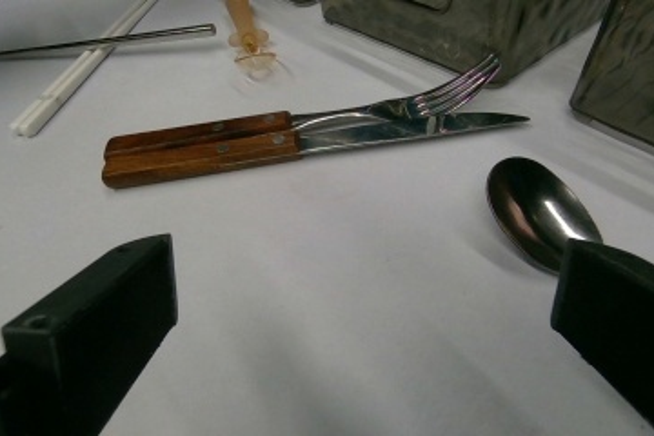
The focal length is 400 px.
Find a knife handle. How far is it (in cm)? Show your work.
Position in the image: (197, 158)
Edges: (101, 174), (299, 142)
Size in pixels = sqrt((299 - 101)**2 + (174 - 142)**2) = 201 px
Physical size ~ 9.7 cm
Distance from the camera = focal length * physical size / size in pixels = 400 * 9.7 / 201 = 19.3 cm
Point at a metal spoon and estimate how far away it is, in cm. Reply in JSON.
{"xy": [544, 218], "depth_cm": 13.3}
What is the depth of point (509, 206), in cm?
13.7
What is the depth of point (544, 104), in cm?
19.3
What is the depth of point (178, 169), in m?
0.190
